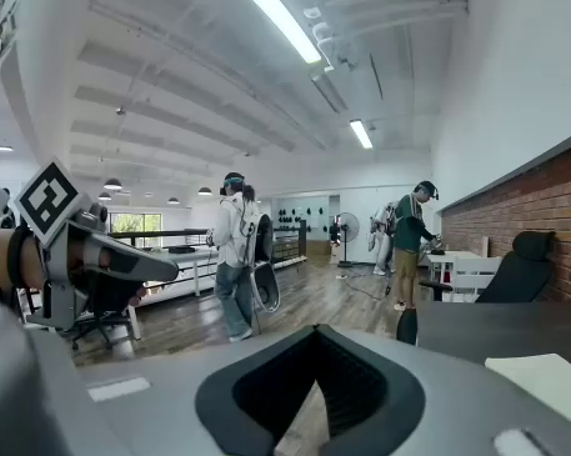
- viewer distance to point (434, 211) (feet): 11.2
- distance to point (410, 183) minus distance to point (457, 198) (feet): 6.7
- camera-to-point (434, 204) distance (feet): 11.0
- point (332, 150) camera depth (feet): 16.4
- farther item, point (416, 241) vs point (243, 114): point (243, 114)
